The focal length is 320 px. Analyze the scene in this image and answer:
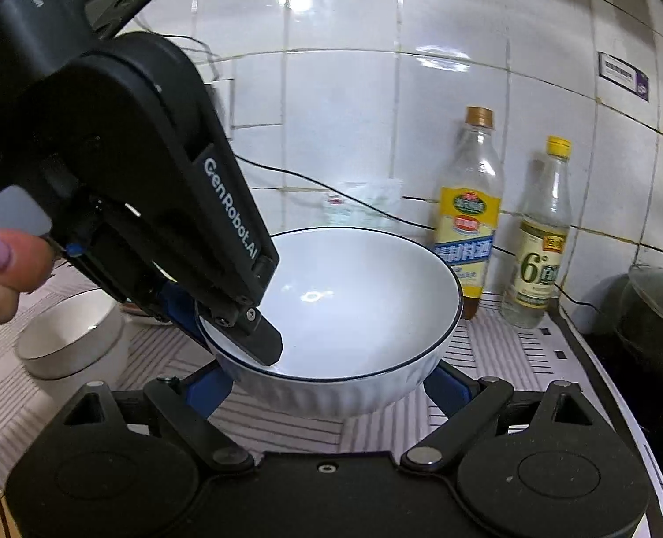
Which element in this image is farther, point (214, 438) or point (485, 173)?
point (485, 173)

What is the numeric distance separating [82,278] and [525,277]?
686mm

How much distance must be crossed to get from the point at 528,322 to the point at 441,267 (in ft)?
1.041

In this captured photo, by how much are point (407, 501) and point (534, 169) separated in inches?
18.39

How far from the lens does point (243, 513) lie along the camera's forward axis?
3.9 centimetres

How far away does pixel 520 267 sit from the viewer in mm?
366

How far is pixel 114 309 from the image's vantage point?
23.7 centimetres

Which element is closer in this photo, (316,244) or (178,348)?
(316,244)

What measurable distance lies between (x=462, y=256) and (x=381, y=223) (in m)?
0.110

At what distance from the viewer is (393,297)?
170 millimetres

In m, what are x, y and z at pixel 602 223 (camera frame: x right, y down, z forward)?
(0.425, -0.079, 0.380)

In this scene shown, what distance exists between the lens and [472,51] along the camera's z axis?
1.092 ft

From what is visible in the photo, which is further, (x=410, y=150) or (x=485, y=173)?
(x=410, y=150)

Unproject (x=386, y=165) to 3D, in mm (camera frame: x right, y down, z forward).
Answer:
(74, -139, 421)

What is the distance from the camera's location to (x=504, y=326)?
383mm

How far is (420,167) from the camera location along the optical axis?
414 mm

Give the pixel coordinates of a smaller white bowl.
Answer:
(70,334)

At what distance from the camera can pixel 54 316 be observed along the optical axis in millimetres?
251
